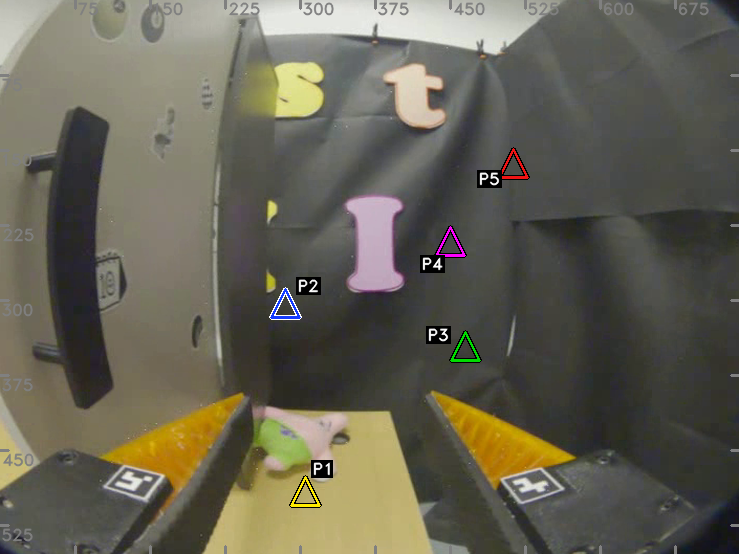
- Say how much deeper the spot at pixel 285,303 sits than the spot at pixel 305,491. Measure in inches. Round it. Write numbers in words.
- Seventeen inches.
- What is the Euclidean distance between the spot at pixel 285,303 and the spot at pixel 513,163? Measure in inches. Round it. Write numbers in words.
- Thirty-two inches.
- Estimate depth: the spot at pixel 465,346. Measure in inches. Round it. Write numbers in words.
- Thirty-seven inches.
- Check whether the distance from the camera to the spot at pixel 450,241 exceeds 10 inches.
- Yes.
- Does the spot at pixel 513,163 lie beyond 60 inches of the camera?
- No.
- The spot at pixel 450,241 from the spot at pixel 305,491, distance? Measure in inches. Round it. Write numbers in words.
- Thirty-one inches.
